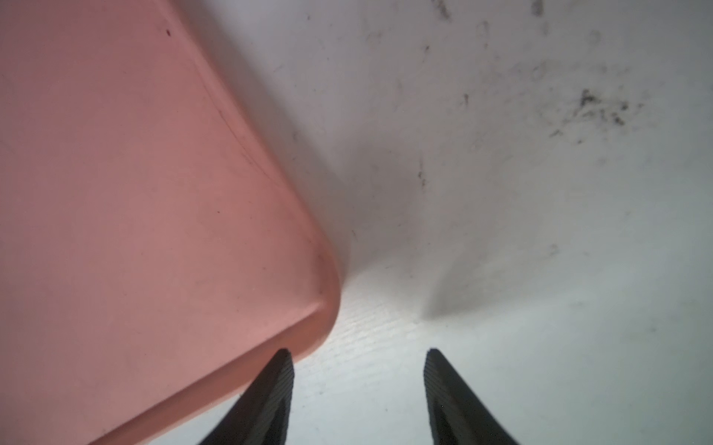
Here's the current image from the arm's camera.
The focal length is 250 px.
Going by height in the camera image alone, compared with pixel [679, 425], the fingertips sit higher.
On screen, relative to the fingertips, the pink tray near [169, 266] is higher.
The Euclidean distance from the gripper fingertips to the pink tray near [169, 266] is 0.096 meters.
